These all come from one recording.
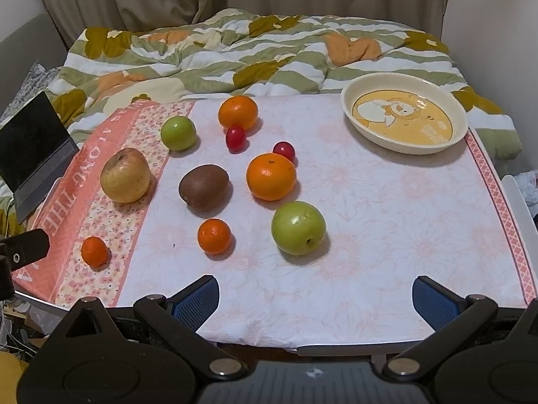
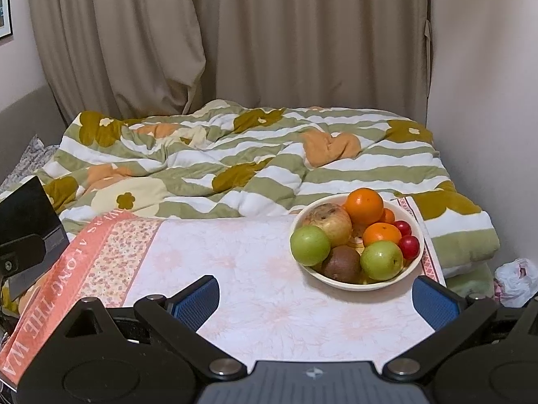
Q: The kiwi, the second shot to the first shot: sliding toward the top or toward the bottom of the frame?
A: toward the top
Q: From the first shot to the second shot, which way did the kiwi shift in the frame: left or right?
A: right
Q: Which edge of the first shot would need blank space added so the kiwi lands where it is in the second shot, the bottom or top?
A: top
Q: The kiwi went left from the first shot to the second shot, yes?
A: no
